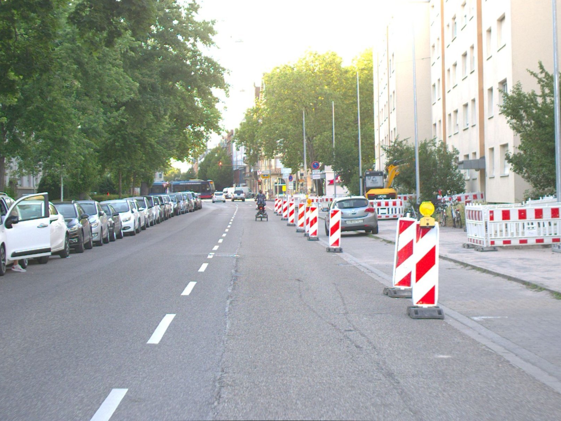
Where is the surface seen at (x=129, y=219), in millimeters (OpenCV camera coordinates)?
(-5613, 312, 44479)

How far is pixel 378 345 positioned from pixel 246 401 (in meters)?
3.67

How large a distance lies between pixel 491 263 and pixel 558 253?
3.87 m

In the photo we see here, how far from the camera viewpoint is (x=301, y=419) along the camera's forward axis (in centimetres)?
832

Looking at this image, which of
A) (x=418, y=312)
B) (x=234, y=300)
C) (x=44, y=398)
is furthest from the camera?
(x=234, y=300)

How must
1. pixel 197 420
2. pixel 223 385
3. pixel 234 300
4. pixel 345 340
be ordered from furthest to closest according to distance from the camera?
1. pixel 234 300
2. pixel 345 340
3. pixel 223 385
4. pixel 197 420

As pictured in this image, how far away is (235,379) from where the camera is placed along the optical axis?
10.2m

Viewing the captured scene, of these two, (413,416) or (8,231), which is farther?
(8,231)

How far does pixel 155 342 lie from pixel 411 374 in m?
3.21

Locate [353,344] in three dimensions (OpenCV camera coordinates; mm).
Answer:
(756, 1376, 12447)

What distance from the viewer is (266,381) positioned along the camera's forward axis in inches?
397

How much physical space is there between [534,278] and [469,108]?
163 ft

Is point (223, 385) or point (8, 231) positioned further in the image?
point (8, 231)

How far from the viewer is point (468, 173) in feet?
210

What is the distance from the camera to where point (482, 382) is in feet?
32.9

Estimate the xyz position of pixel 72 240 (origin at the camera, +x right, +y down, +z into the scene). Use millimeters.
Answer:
(-5144, 741, 29607)

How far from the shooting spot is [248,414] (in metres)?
8.60

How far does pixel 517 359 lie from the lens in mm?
11392

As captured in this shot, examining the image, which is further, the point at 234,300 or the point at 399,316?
the point at 234,300

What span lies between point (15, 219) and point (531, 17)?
30636 mm

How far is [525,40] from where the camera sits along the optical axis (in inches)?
1943

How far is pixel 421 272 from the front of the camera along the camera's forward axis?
720 inches

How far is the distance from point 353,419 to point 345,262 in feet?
64.6
